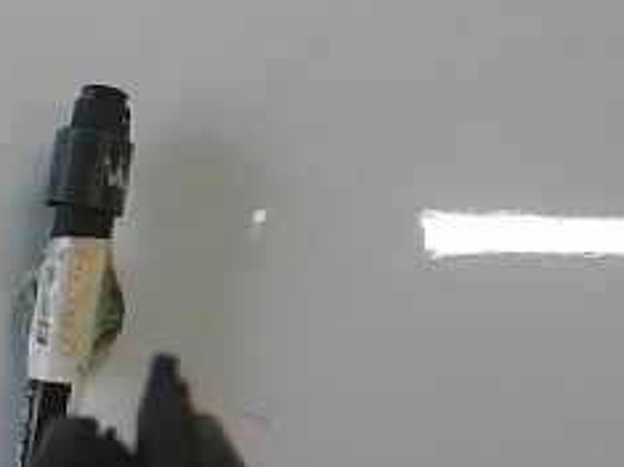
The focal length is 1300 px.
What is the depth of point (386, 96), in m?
0.375
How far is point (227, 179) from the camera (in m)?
0.374
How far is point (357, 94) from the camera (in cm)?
37.6
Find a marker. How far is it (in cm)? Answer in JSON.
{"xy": [94, 144], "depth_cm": 34.7}
